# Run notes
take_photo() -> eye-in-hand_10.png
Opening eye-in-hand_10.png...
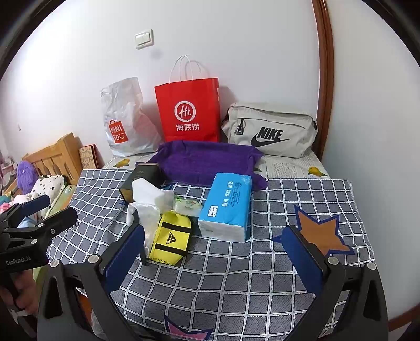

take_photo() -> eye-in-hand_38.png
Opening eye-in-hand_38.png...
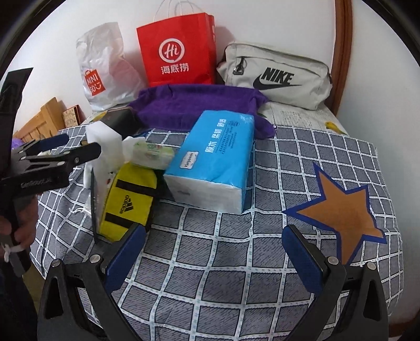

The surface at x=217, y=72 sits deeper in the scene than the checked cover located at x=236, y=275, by 0.340 meters.
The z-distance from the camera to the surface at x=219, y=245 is 0.170 meters.
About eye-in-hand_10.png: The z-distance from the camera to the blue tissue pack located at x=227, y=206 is 0.306 meters.
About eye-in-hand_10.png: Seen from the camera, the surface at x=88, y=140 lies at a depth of 0.789 meters.
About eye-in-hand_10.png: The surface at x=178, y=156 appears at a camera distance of 0.590 meters.
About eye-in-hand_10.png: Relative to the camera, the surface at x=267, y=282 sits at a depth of 0.219 meters.
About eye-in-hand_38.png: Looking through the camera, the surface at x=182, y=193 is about 0.187 meters away.
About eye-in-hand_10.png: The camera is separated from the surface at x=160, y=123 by 0.695 meters.
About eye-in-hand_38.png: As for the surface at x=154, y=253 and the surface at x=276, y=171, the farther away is the surface at x=276, y=171.
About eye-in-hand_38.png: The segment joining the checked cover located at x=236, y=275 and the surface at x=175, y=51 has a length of 0.546 meters.
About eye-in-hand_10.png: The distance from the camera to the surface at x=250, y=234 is 0.309 meters.
